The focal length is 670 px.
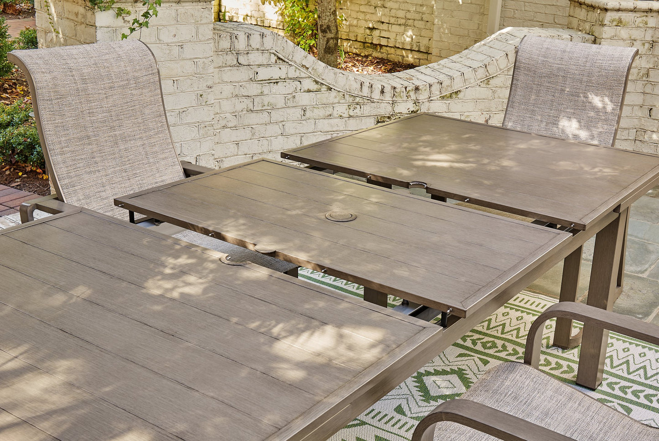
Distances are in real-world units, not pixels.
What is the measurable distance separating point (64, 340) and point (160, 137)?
161 cm

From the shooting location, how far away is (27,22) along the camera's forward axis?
11.1 m

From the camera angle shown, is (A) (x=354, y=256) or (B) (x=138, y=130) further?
(B) (x=138, y=130)

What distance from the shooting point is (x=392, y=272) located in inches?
68.2

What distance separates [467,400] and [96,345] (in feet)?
2.54

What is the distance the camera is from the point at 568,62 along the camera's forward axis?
3555 millimetres

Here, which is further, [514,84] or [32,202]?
[514,84]

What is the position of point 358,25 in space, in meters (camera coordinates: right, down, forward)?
(0.43, -2.95, 10.13)

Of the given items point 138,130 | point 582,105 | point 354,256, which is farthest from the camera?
point 582,105

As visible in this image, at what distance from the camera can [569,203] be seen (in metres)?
2.36

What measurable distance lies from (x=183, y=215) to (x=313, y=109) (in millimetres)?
2810

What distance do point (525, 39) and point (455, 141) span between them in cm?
100

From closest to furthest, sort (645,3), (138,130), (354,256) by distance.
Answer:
(354,256), (138,130), (645,3)

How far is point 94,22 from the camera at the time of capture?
3541mm

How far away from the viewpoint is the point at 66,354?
4.43 feet

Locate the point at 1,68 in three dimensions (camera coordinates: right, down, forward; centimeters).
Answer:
(-322, -150, 659)

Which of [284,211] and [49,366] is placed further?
[284,211]

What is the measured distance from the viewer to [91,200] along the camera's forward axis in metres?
2.62

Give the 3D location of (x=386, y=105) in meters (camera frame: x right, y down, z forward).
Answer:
(0.43, -0.87, 5.06)

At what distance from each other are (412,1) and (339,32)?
59.1 inches

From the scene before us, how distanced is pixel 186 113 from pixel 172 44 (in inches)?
16.0

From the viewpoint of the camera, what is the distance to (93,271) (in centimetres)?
171

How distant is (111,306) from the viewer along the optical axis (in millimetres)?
1545
